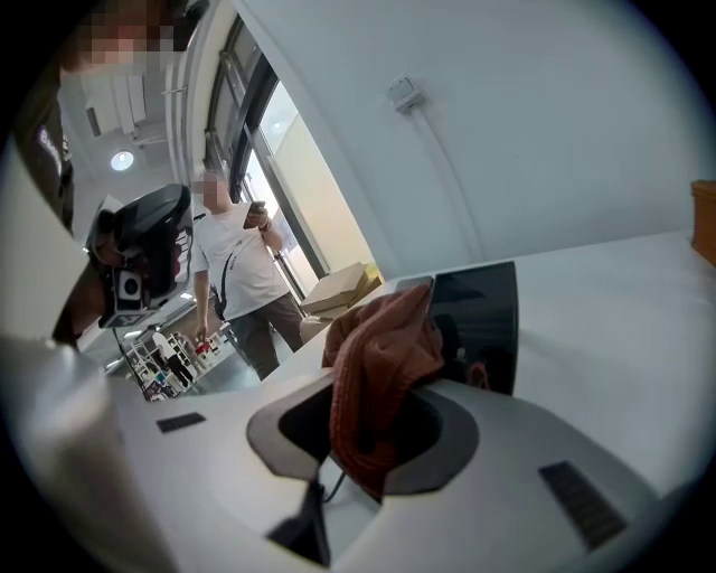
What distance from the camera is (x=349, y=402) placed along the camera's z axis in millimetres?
73

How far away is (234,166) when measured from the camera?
146.2cm

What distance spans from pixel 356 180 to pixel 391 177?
130 millimetres

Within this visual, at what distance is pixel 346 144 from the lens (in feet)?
1.573

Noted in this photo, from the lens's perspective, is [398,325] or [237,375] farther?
[237,375]

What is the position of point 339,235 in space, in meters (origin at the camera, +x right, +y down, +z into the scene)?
(-0.155, -0.348, 1.176)

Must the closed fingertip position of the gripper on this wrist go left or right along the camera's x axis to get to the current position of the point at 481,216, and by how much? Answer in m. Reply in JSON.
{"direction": "right", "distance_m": 0.318}

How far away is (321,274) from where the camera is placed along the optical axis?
149.2 centimetres

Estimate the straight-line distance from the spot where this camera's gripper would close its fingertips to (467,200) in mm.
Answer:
470

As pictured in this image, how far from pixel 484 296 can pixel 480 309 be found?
1.3 centimetres

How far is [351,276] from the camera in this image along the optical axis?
2.043ft

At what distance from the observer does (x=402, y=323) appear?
0.097 m

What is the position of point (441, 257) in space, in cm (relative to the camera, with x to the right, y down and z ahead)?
(24.9, -8.2, 49.4)

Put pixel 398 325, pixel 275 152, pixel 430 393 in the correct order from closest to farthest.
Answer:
1. pixel 430 393
2. pixel 398 325
3. pixel 275 152

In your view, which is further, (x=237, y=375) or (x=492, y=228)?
(x=237, y=375)

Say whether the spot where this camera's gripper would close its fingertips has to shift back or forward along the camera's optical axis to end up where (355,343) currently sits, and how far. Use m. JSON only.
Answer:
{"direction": "back", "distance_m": 0.020}

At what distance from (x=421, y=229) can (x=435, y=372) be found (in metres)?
0.486

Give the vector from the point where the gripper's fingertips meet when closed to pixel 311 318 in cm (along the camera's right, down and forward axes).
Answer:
(-21.3, 9.9, 61.8)

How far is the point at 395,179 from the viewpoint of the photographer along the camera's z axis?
457mm

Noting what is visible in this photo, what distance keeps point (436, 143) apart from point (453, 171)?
0.086 meters

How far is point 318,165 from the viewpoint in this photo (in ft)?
3.175

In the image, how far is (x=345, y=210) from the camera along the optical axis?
103.5 cm

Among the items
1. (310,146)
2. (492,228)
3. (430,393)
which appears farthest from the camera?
(310,146)

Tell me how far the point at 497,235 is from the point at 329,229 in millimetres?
1071

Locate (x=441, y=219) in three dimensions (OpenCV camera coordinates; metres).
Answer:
(0.228, -0.183, 0.438)

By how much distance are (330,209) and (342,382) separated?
1193 mm

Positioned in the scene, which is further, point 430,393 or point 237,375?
point 237,375
